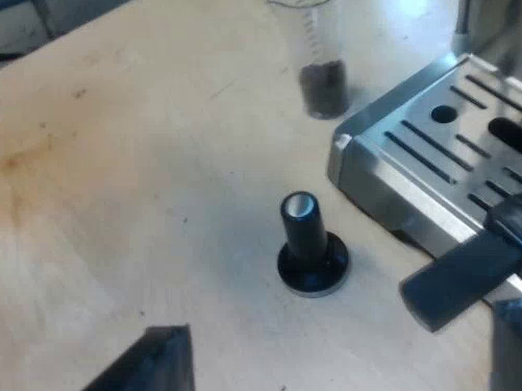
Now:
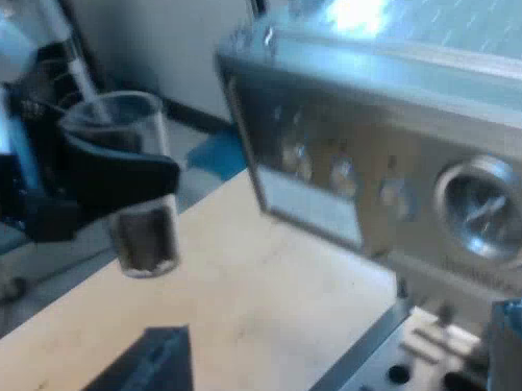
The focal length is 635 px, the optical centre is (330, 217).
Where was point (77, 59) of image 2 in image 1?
out of view
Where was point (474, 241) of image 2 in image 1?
out of view
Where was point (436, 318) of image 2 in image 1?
[494, 68]
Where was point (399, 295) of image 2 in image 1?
[458, 32]
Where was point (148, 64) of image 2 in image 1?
out of view
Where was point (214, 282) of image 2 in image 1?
[259, 19]
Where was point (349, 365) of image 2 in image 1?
[392, 101]
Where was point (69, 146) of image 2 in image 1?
out of view
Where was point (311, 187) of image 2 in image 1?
out of view
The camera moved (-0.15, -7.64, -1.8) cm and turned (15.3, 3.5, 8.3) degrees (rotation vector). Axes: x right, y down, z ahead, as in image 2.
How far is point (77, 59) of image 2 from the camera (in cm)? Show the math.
Same point in image 1: out of view, so can't triangulate
Estimated depth: about 218.1 cm
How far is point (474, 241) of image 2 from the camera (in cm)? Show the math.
Same point in image 1: out of view, so can't triangulate
Estimated depth: about 25.4 cm
